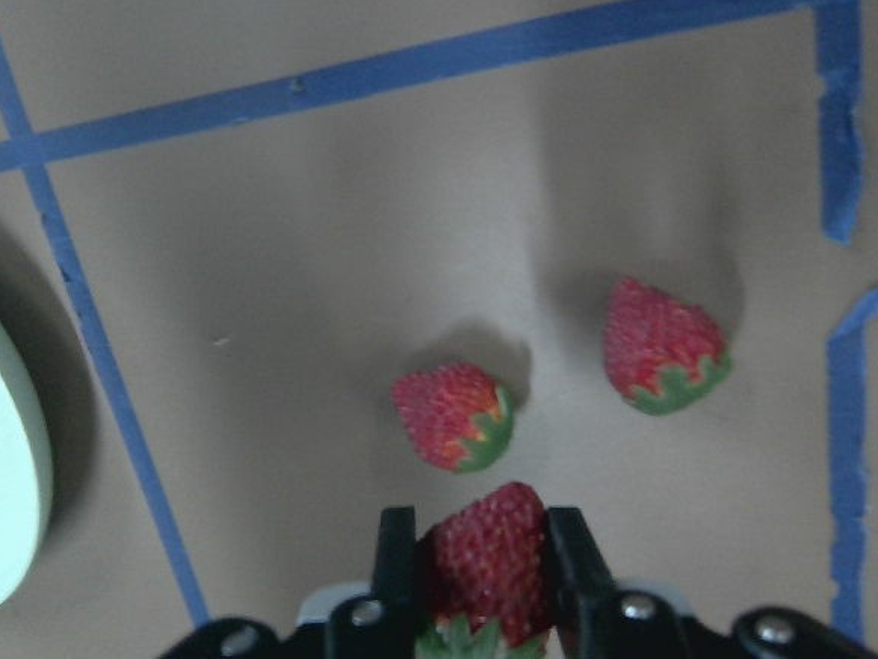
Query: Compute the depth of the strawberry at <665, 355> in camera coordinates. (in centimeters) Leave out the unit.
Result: 16.9
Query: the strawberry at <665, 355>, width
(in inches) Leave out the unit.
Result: 1.2
